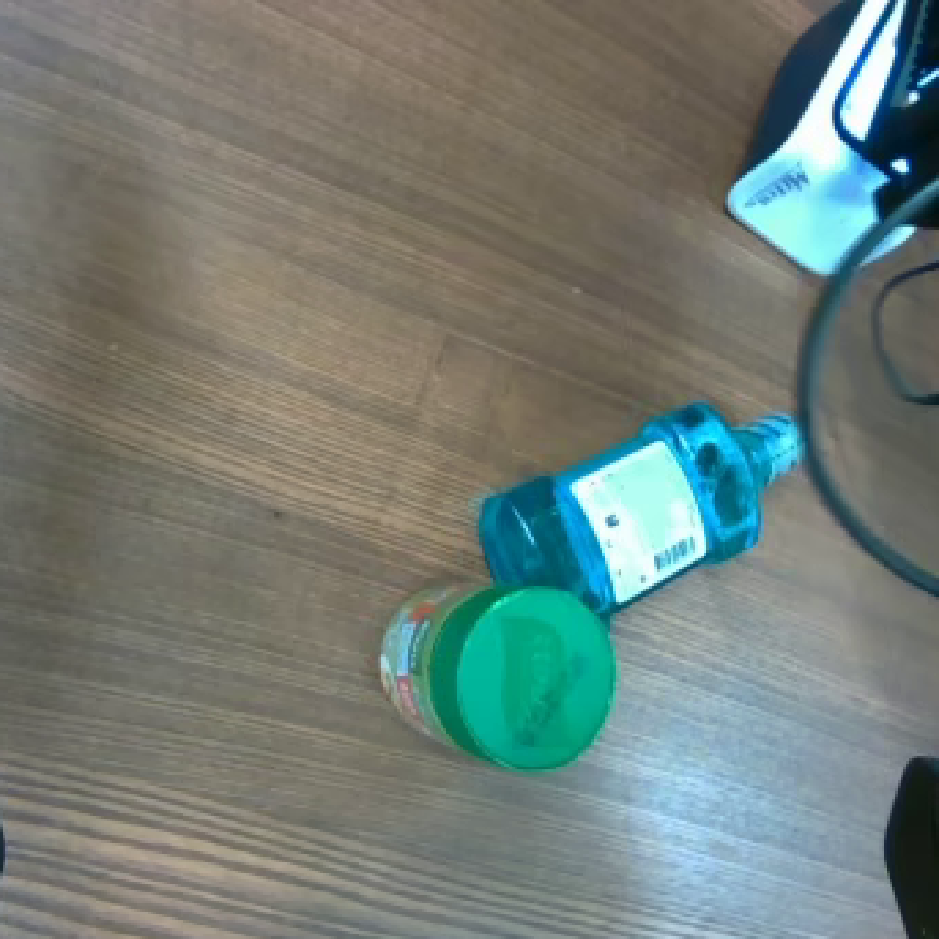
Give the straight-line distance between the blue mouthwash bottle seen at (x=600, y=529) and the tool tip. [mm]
302 millimeters

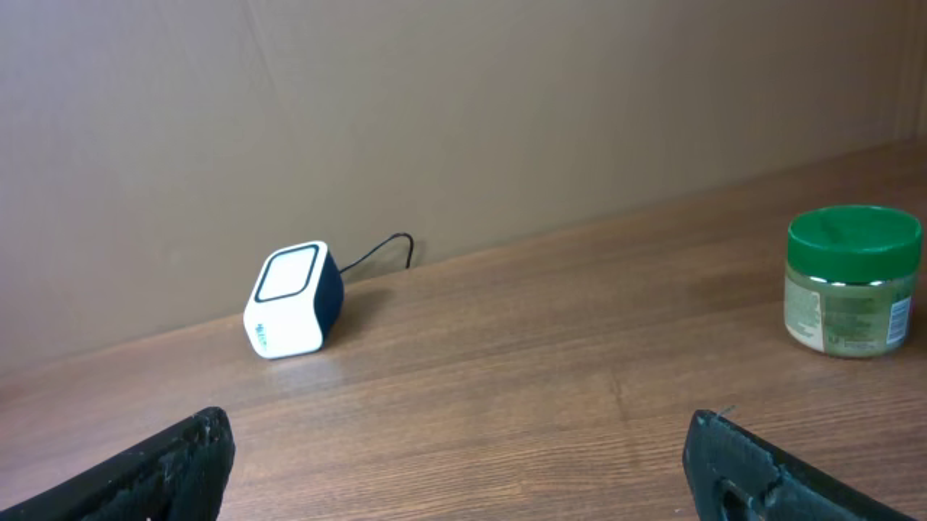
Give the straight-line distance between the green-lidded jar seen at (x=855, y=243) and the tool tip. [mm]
309 millimeters

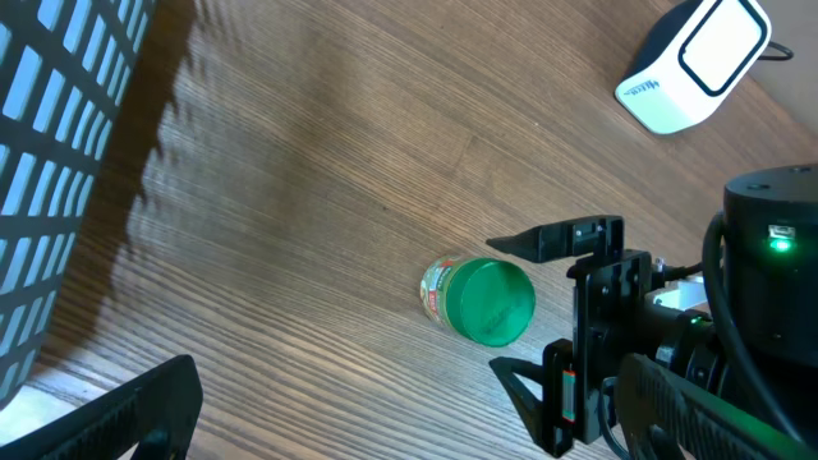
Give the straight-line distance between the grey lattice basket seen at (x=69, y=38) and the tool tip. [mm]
199 millimeters

